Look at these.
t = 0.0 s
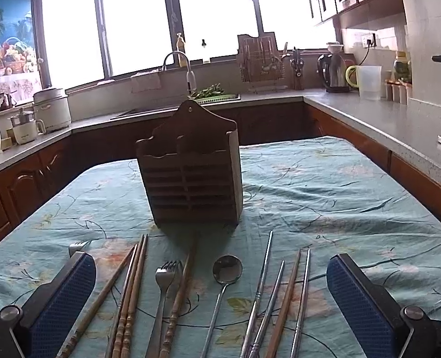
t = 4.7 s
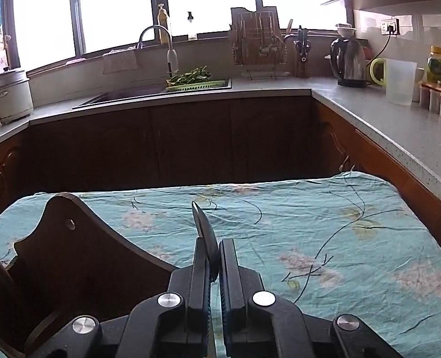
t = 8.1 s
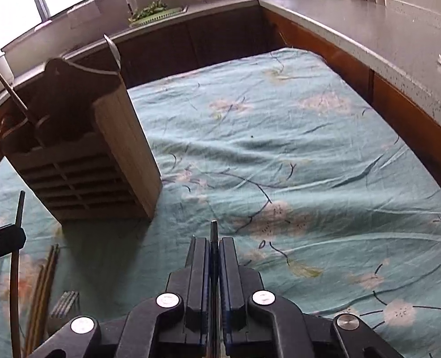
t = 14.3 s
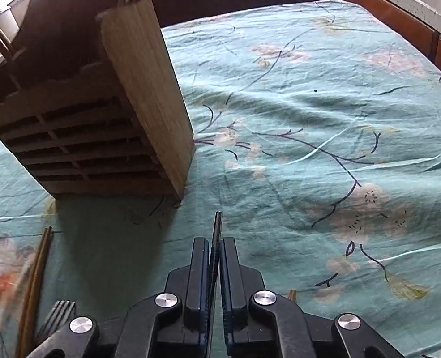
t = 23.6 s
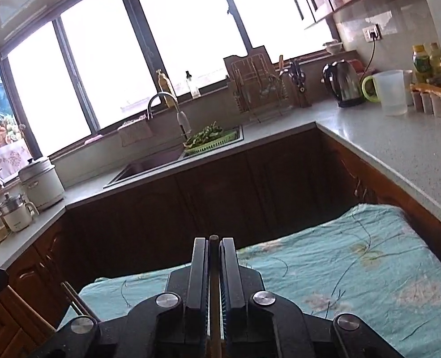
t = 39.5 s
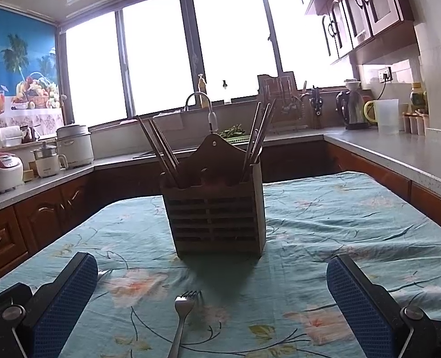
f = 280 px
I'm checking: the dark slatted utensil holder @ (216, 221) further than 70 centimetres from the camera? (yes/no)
no
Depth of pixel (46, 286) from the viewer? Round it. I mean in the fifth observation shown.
about 107 centimetres
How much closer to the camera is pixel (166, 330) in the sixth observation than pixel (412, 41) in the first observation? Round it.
46 centimetres
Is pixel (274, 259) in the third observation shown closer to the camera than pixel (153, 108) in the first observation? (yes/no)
yes
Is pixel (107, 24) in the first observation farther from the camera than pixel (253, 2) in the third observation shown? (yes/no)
yes
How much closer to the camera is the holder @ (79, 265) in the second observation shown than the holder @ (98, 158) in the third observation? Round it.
10 centimetres
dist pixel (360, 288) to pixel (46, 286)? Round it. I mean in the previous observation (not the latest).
about 132 centimetres
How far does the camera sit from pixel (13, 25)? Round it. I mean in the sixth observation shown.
about 152 centimetres
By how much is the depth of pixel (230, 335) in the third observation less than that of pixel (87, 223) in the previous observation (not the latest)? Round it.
135 centimetres
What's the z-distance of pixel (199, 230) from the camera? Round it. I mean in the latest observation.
about 42 centimetres
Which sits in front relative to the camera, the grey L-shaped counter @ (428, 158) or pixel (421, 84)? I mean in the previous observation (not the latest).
the grey L-shaped counter @ (428, 158)
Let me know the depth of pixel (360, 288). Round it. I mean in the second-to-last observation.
about 37 centimetres
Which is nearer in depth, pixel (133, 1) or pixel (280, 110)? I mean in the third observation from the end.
pixel (133, 1)
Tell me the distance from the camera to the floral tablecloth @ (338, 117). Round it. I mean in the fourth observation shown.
about 22 centimetres
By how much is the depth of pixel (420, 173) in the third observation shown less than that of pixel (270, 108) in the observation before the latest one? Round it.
129 centimetres
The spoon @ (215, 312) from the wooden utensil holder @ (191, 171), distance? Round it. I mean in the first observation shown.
about 20 centimetres
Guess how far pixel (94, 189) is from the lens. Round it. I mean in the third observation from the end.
about 21 centimetres
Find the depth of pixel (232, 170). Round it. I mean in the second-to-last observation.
about 127 centimetres
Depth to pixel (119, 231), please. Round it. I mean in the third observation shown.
about 28 centimetres
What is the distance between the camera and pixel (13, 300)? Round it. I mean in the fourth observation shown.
about 17 centimetres
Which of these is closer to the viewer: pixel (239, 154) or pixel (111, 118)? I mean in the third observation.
pixel (111, 118)
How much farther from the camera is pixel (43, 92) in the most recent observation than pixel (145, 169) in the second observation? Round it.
70 centimetres
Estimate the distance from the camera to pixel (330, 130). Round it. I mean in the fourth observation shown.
about 21 centimetres
